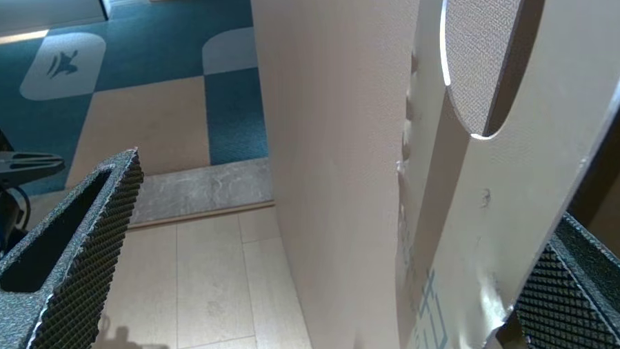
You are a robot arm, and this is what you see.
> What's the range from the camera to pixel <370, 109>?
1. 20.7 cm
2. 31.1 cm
2.
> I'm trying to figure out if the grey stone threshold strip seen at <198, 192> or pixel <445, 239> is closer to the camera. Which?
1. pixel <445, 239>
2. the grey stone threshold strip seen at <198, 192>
1.
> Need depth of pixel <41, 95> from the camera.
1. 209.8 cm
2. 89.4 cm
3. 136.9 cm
1.
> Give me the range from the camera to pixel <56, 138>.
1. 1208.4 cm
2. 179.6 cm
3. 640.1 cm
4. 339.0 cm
2.
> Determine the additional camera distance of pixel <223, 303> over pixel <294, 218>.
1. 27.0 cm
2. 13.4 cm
1.
